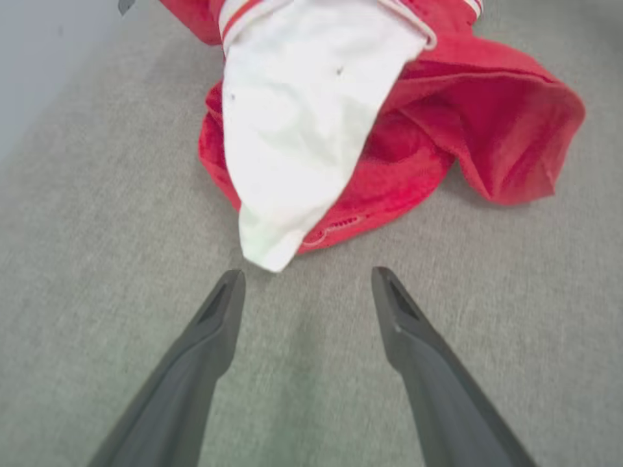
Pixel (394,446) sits 5.5 inches from the camera.
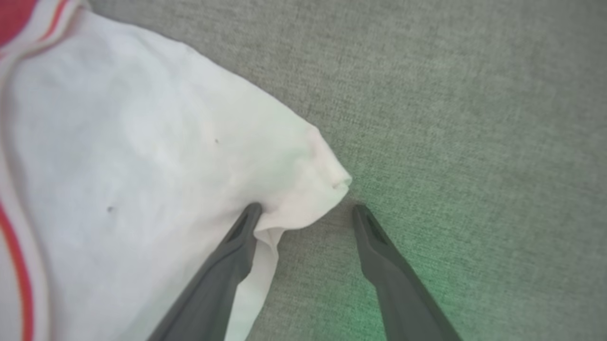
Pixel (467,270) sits 3.8 inches from the camera.
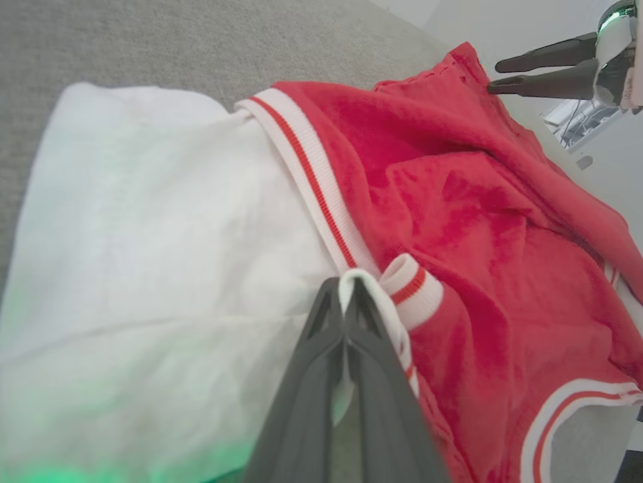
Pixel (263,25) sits 7.1 inches from the camera.
